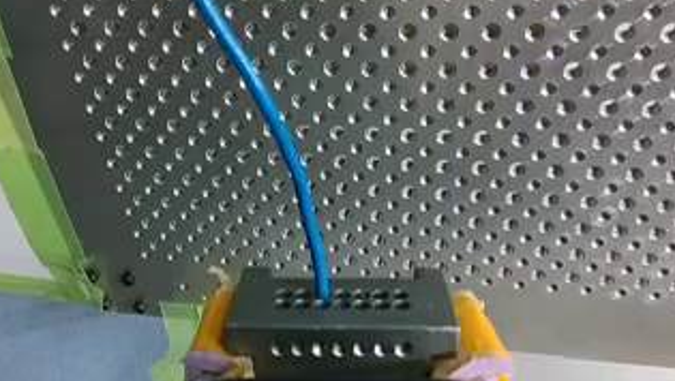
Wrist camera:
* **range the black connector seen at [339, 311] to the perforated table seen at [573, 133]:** 0.259 m
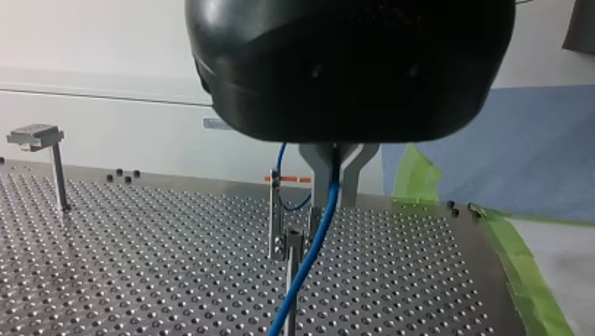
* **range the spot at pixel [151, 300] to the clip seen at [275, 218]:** 0.200 m
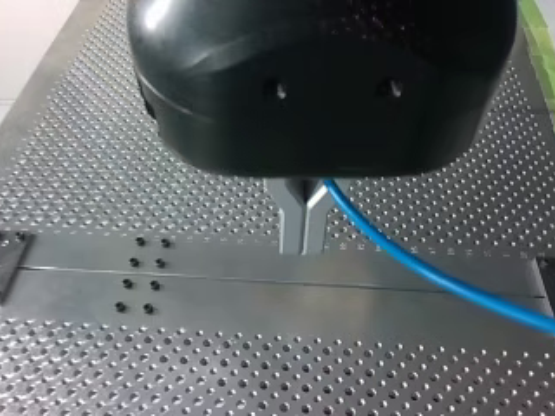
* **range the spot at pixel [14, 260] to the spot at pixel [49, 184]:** 0.126 m
